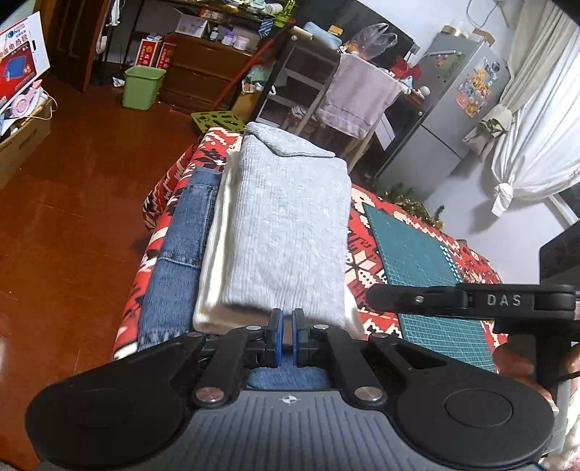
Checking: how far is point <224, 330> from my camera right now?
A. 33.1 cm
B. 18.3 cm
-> B
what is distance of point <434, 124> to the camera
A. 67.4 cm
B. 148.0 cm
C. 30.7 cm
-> B
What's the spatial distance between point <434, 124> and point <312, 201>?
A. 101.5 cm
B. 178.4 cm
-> B
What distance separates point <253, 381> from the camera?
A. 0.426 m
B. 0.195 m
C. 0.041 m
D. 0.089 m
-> B
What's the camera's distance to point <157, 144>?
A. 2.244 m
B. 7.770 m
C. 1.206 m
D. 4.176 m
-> C
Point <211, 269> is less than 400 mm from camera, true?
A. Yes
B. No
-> A
